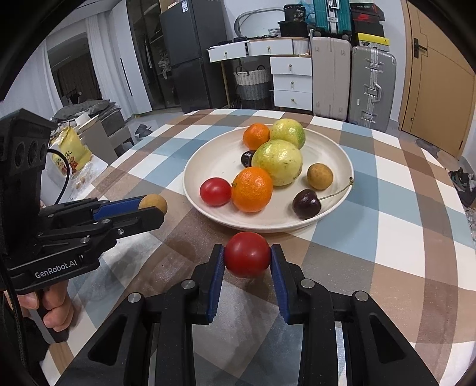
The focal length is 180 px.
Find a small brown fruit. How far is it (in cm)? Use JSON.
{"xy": [319, 175], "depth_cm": 17.3}
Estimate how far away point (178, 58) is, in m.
1.421
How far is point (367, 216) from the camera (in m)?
0.161
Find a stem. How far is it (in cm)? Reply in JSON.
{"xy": [351, 180], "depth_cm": 15.3}
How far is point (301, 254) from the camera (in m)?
0.147
